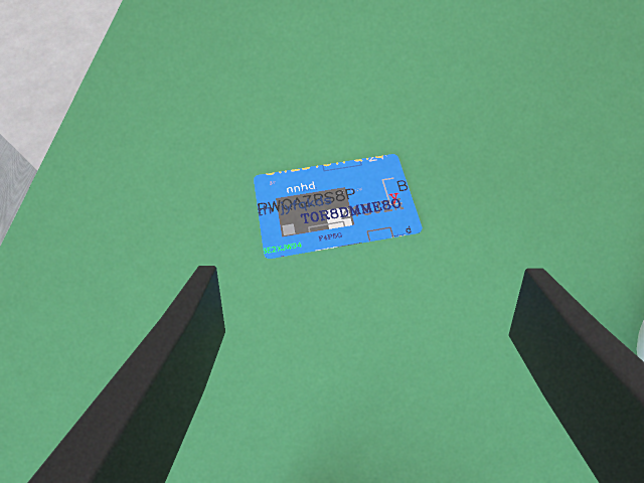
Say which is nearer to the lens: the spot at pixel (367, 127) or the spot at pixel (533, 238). spot at pixel (533, 238)
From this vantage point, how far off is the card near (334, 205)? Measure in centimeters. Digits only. 23.1
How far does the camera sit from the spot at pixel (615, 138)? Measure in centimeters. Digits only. 25.2
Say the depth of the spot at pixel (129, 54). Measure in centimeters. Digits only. 28.9
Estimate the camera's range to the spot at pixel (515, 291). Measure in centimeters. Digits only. 20.8
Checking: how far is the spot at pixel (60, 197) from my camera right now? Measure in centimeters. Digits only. 23.6
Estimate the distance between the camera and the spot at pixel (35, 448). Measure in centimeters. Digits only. 17.8
